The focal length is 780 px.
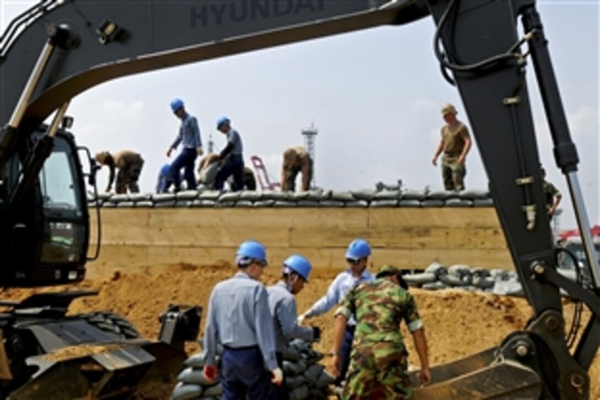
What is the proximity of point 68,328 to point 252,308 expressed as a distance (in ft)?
9.67

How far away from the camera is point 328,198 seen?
12.1 meters

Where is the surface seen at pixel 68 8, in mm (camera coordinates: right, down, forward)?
(-1975, -1629, 6625)

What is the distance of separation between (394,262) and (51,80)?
6487 mm

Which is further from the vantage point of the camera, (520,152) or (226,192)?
(226,192)

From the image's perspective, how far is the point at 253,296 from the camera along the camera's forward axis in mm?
5500

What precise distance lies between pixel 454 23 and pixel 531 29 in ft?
1.67

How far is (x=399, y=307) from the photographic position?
18.3 feet

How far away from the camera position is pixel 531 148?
5.02 m

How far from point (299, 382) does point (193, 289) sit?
6068 millimetres

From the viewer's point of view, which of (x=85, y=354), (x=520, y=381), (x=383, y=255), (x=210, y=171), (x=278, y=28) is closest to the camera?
(x=520, y=381)

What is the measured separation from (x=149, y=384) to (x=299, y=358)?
2090 millimetres

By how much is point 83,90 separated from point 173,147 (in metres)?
7.23

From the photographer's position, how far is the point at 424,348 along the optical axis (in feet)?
17.9

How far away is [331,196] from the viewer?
12.0 metres

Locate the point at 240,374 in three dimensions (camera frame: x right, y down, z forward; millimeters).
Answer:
(-420, 1234, 5508)

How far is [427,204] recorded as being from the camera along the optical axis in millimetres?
11508

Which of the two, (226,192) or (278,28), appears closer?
(278,28)

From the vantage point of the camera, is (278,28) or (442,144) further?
(442,144)

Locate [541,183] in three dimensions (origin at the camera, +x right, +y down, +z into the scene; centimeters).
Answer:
(155, -11, 498)

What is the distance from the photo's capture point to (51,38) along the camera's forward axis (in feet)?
21.2

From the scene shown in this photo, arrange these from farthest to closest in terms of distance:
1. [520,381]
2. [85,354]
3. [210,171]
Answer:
[210,171]
[85,354]
[520,381]

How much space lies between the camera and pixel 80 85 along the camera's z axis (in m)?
6.55
